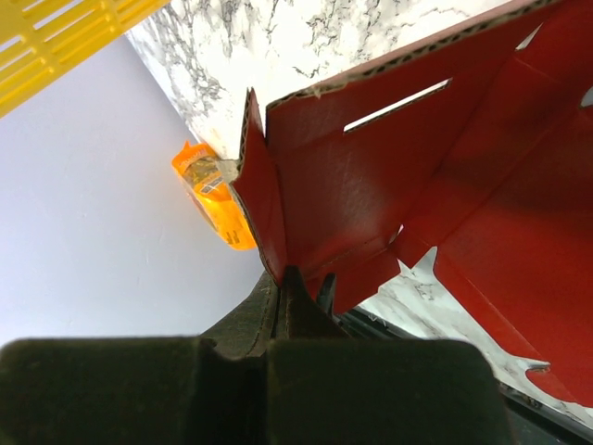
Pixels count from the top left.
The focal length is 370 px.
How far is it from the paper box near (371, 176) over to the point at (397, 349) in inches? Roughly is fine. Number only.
4
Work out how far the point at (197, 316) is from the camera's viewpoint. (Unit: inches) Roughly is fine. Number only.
29
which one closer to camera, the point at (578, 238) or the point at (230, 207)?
point at (578, 238)
